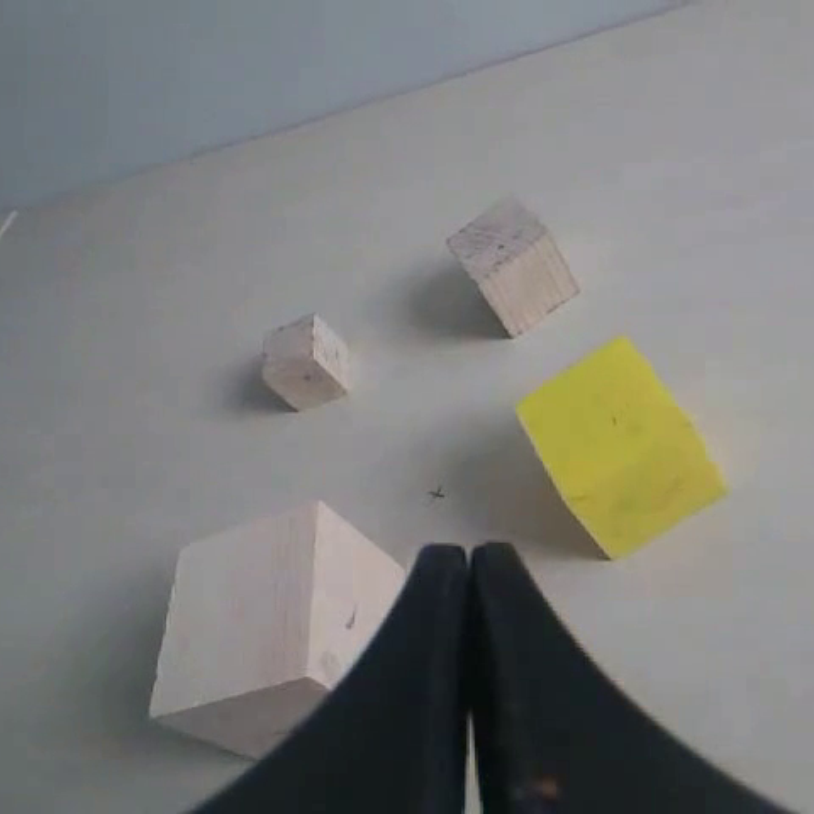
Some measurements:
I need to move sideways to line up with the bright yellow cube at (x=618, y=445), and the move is 6.7 cm right.
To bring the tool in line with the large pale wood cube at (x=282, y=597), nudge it left.
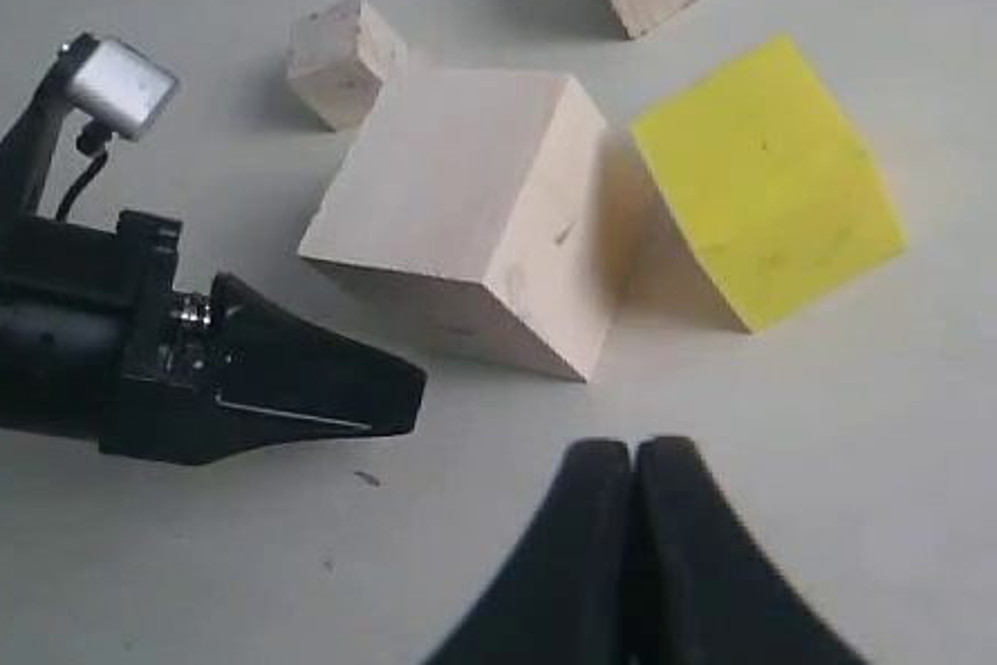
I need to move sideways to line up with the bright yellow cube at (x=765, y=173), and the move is 4.6 cm right.
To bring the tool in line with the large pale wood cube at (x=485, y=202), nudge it left.
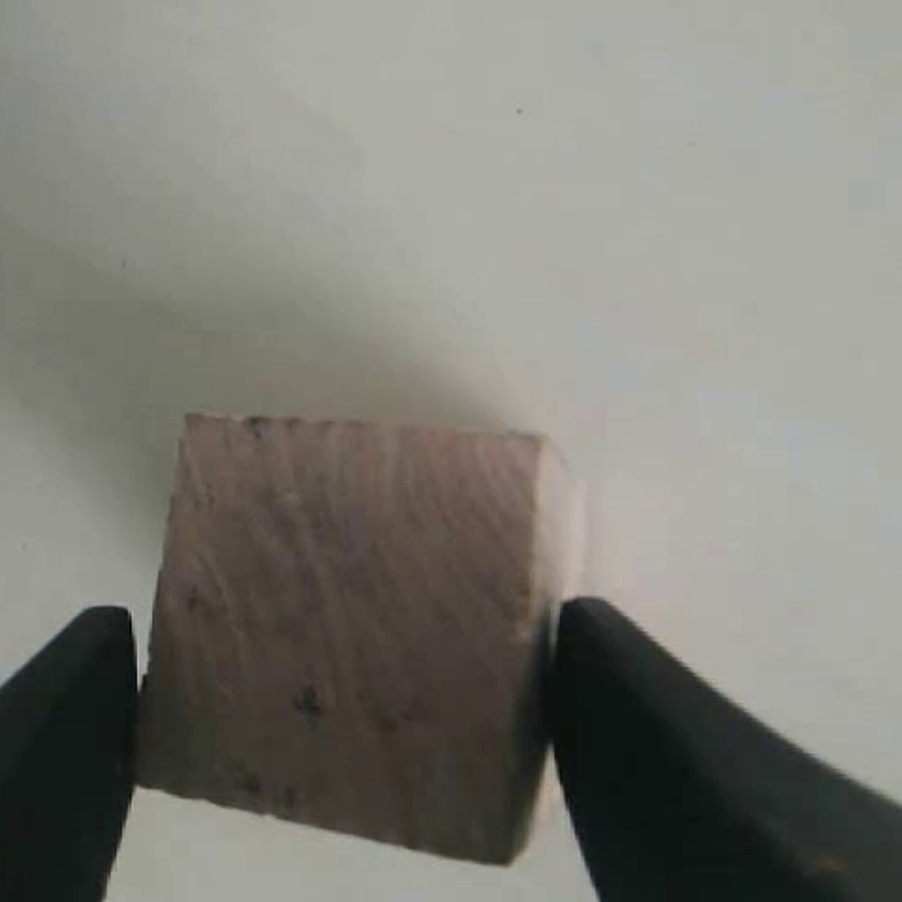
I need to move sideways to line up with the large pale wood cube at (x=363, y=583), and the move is 0.2 cm right.
